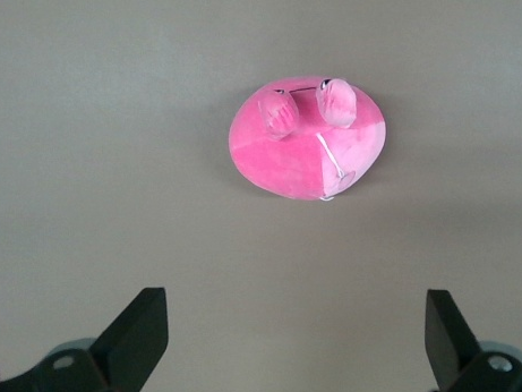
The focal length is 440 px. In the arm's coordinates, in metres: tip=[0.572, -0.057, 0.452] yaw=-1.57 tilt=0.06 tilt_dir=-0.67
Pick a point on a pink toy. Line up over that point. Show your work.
Pink toy: pixel (306, 134)
Where the gripper would land: (305, 190)
Offset right in the image ~ 0.002 m
Offset up in the image ~ 0.065 m
Image right, in the arm's axes = (cos(yaw), sin(yaw)) = (cos(-1.57), sin(-1.57)) = (0.001, -1.000)
Image up, in the arm's axes = (-sin(yaw), cos(yaw)) = (1.000, 0.001)
Move = offset right * image right + offset up * image up = 0.002 * (0.001, -1.000) + 0.065 * (1.000, 0.001) = (0.065, -0.002) m
Target = tip + move = (0.572, -0.057) + (0.065, -0.002) = (0.637, -0.059) m
Length of the move = sqrt(0.065**2 + (-0.002)**2) = 0.065 m
Lined up already (within 0.02 m)? 0.065 >= 0.02, so no
